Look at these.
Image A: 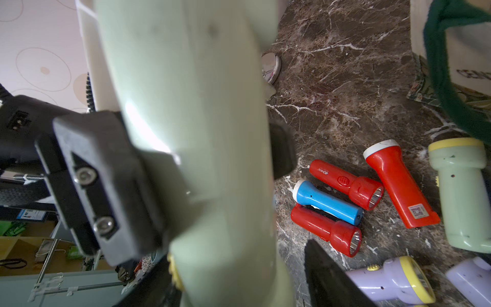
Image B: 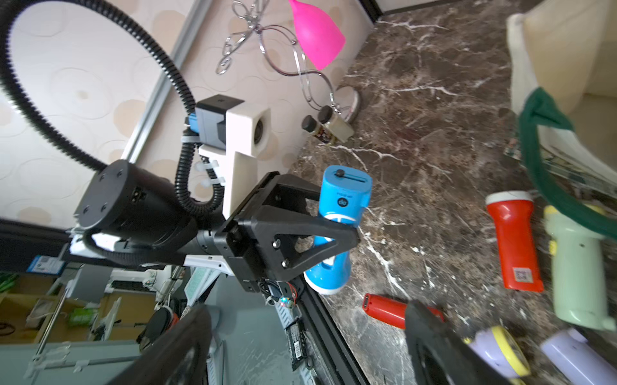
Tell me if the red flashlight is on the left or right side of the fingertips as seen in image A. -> Right.
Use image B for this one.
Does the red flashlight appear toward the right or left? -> Right.
